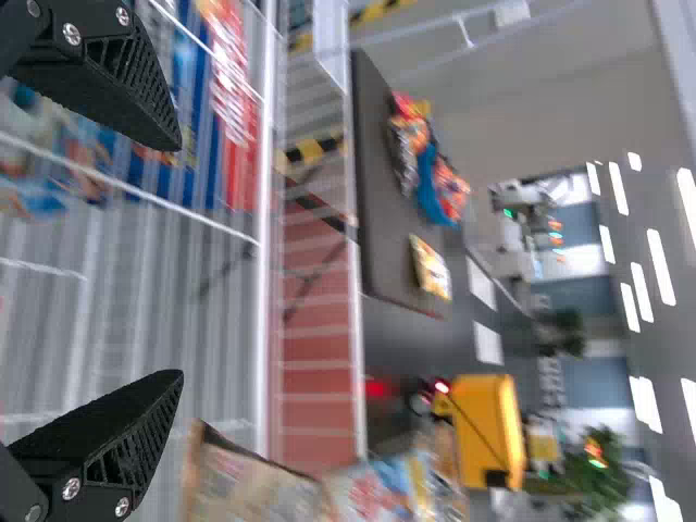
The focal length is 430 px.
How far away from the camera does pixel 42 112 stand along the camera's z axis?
14.88 inches

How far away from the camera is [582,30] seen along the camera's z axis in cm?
148.0

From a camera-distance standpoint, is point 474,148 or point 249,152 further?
point 474,148

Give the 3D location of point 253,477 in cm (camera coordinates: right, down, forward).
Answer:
(-6.0, 13.4, 26.0)

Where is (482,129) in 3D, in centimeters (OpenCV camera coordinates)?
(54.8, -54.6, 181.0)

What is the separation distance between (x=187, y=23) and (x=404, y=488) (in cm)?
42.7

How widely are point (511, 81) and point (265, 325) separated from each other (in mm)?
1533

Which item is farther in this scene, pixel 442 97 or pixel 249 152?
pixel 442 97

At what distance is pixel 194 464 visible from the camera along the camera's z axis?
0.278 metres

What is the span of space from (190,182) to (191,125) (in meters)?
0.054

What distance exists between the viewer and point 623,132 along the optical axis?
5.990 feet

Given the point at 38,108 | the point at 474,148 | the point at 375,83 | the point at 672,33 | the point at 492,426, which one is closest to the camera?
the point at 672,33

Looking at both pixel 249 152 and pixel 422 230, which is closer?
pixel 249 152

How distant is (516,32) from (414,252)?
35.68 inches

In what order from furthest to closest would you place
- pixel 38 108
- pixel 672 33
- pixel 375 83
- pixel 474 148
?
pixel 474 148, pixel 375 83, pixel 38 108, pixel 672 33

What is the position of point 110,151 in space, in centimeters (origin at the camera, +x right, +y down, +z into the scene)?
(-21.1, -9.3, 37.0)

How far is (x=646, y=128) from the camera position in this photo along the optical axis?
1.801 m

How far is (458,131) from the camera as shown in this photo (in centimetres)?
181.8

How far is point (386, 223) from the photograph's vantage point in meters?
1.234

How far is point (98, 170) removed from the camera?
370 mm

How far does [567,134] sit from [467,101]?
52.3cm

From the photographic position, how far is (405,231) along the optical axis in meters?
1.361

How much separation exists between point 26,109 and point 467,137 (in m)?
1.725
